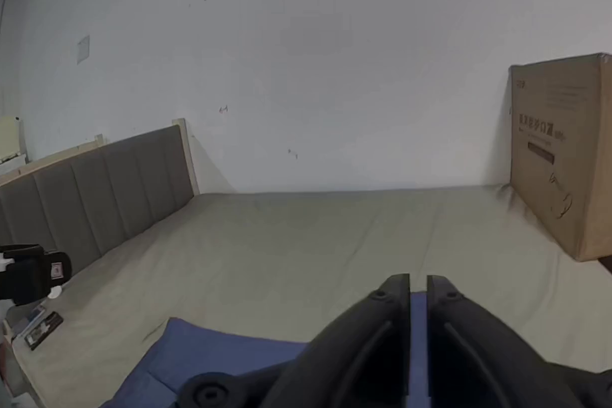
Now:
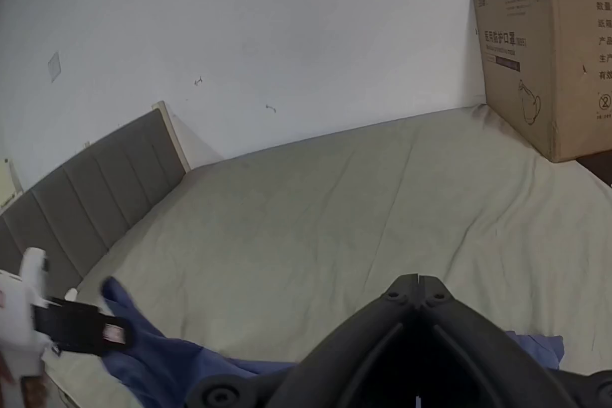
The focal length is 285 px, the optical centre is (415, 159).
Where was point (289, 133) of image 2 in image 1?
[307, 181]
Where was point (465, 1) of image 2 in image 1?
[503, 79]
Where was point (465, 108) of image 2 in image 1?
[489, 187]
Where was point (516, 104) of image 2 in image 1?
[544, 194]
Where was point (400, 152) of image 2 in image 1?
[422, 228]
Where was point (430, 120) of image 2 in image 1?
[453, 196]
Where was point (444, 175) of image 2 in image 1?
[468, 263]
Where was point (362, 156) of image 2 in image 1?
[382, 226]
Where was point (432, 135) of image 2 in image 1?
[455, 214]
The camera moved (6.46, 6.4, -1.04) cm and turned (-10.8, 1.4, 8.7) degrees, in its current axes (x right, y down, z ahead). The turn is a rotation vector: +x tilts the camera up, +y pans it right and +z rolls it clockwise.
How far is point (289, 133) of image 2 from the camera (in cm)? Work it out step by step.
Same point in image 1: (307, 181)
Lens distortion: too large to triangulate
Depth by eye ≈ 118.7 cm
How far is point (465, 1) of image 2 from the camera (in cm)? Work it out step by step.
Same point in image 1: (503, 79)
Lens distortion: too large to triangulate
Depth by eye ≈ 101.9 cm
